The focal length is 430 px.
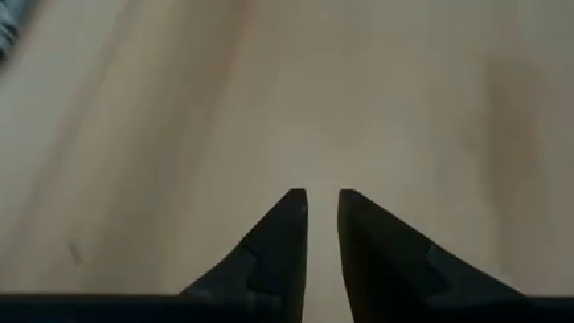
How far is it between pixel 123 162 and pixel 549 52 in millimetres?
196

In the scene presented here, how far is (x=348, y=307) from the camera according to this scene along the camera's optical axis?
5.81 inches

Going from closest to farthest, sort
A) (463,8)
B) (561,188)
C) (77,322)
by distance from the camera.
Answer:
1. (77,322)
2. (561,188)
3. (463,8)

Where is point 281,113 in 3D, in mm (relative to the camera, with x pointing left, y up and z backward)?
(2, 20, -171)

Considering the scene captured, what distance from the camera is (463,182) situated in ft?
0.554

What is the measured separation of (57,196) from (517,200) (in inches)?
6.78

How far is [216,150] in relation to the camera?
6.42 inches

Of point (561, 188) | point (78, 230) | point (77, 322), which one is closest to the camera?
point (77, 322)

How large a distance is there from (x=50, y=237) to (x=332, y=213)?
0.097m

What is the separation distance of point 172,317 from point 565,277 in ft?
0.558

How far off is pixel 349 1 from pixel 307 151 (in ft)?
0.261

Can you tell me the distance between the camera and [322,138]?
0.169 metres

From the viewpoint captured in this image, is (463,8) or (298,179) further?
(463,8)

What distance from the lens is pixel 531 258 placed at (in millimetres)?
160

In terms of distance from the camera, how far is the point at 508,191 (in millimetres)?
169

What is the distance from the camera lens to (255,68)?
0.584 ft

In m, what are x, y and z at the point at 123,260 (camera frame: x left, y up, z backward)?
(0.055, -0.033, -0.146)

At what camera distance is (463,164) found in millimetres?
172

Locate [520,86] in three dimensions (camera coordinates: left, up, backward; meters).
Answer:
(-0.105, 0.034, -0.188)

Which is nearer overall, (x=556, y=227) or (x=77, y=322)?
(x=77, y=322)

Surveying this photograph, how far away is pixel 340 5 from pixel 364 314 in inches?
5.86

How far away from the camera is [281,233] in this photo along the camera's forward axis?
0.079m

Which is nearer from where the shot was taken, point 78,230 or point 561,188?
point 78,230
